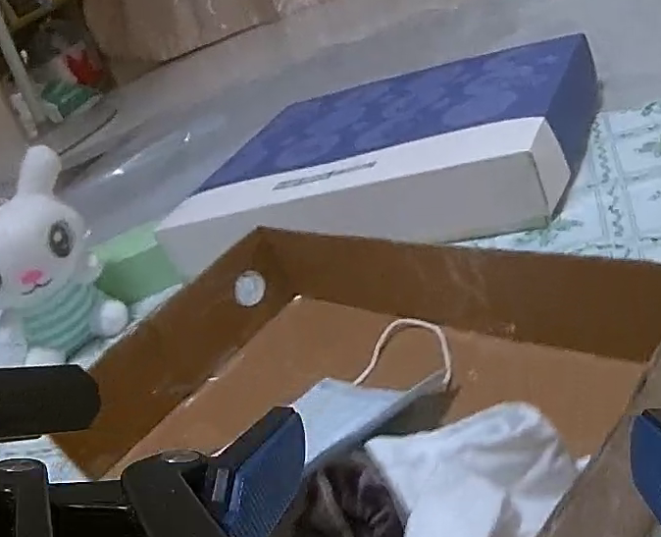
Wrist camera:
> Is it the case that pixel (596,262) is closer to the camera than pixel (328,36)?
Yes.
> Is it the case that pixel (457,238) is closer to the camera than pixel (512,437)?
No.
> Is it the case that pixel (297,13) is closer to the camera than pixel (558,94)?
No.
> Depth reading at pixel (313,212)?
56.0cm.
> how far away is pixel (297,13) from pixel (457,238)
171.3cm.
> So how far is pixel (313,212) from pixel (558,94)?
21.0cm.
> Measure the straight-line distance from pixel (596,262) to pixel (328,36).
132.4cm.
